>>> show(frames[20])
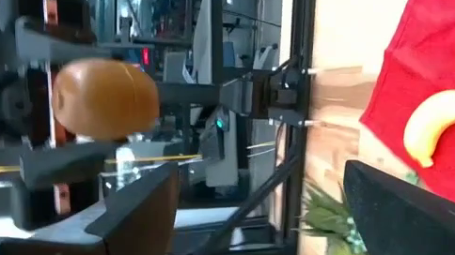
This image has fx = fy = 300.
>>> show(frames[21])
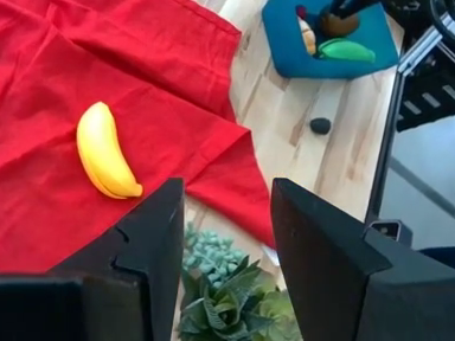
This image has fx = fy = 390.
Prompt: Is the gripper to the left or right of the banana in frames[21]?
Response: right

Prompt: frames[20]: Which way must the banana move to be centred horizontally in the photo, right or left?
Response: left

